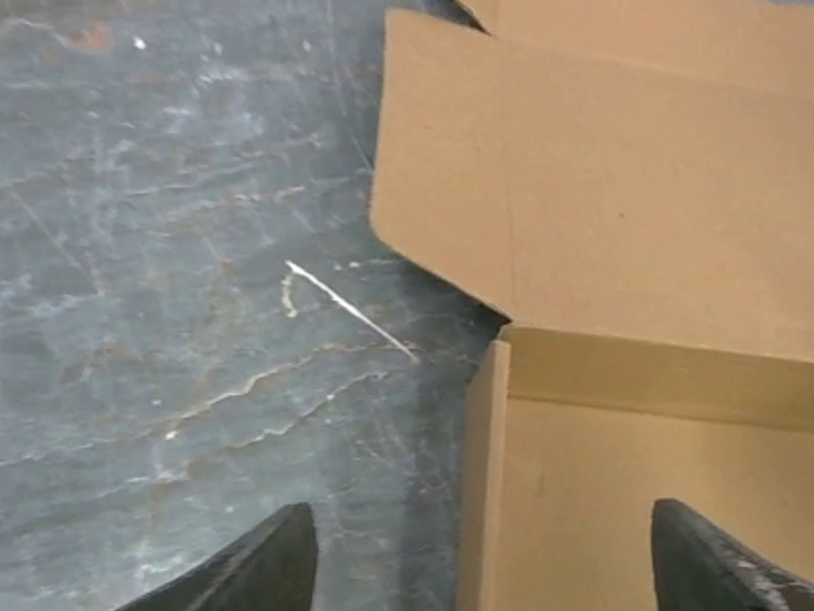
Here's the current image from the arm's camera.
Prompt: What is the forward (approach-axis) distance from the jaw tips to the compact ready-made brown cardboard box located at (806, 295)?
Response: about 6.5 inches

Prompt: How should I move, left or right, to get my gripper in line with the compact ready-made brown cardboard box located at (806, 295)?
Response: right

